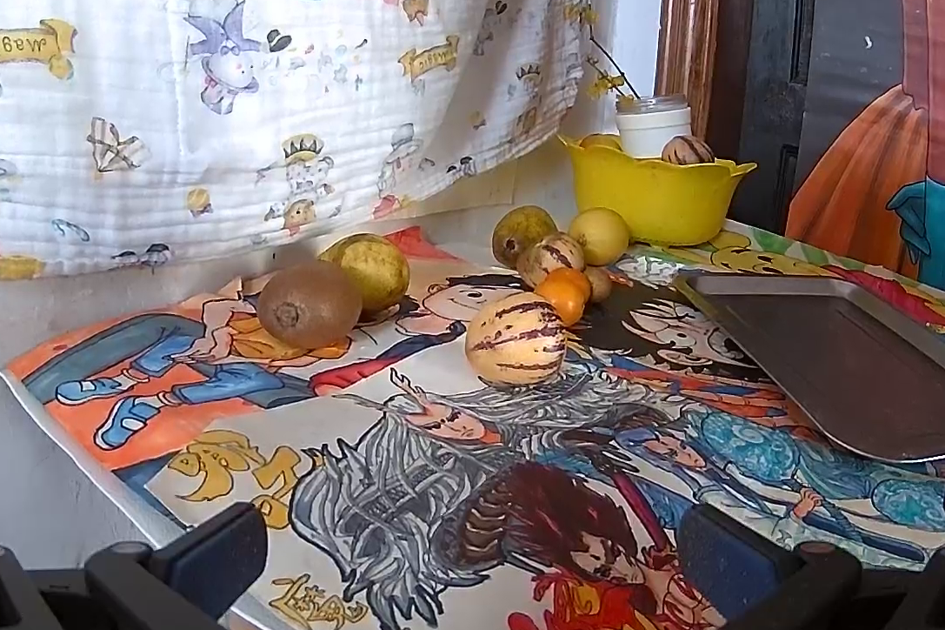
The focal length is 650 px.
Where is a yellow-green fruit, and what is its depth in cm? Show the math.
Location: (369, 271)
Edges: (344, 236), (398, 301)
Apparent size = √((398 − 344)² + (301 − 236)²) = 85 px
Physical size ≈ 5.4 cm
Distance = focal length × physical size / apparent size = 650 × 5.4 / 85 = 41.3 cm
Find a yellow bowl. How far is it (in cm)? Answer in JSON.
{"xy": [655, 188], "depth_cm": 60.2}
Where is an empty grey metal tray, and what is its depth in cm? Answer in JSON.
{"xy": [859, 371], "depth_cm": 38.9}
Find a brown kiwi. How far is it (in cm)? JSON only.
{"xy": [309, 304], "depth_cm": 33.9}
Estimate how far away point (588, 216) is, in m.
0.57
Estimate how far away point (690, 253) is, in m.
0.66
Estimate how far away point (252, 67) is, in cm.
33.5
